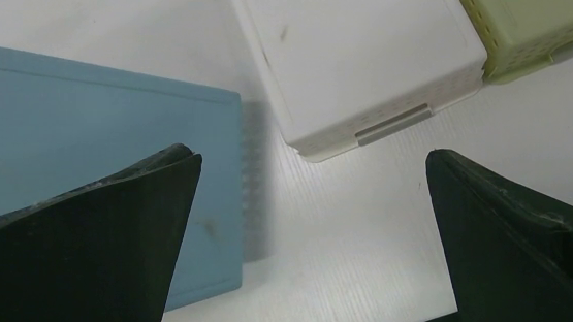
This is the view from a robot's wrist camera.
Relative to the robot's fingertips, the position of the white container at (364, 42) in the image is higher.
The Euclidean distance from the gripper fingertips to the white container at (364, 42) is 9.1 inches.
